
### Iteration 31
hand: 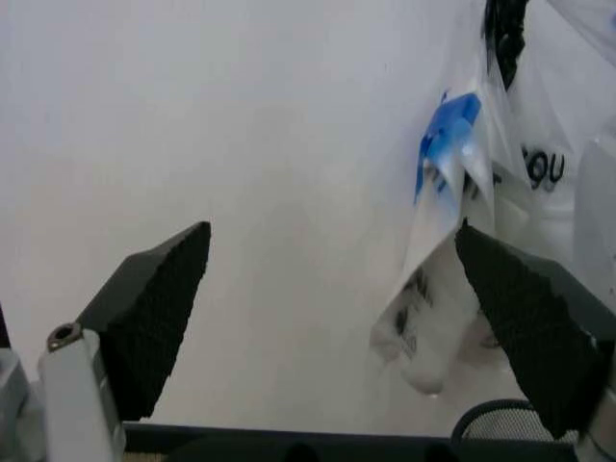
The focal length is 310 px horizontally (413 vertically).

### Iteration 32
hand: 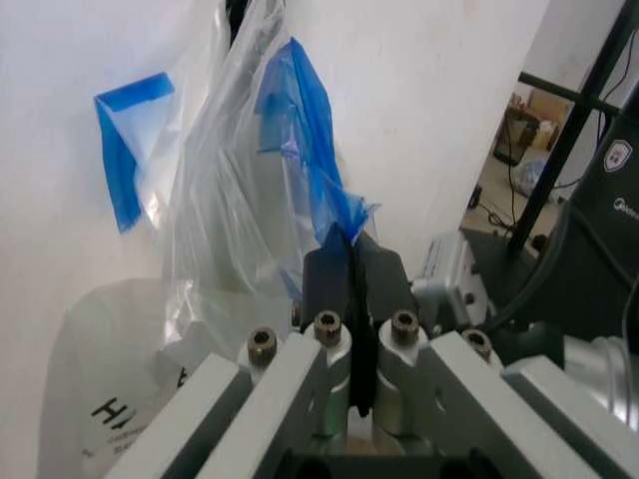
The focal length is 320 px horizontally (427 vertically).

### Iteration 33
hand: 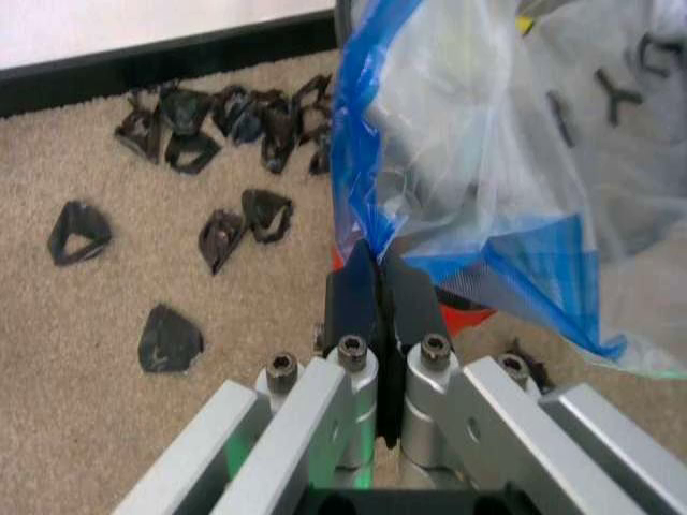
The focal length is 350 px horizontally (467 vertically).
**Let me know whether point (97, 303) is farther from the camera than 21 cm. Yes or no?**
Yes.

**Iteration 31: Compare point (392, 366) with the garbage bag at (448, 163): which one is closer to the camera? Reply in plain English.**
The garbage bag at (448, 163) is nearer the lens.

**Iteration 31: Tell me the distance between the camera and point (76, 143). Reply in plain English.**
48.7 cm, roughly.

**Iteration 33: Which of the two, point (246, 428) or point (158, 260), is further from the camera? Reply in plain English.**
Point (158, 260) is the more distant one.

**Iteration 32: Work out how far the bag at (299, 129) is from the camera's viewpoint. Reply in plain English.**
Somewhere near 14.8 cm.

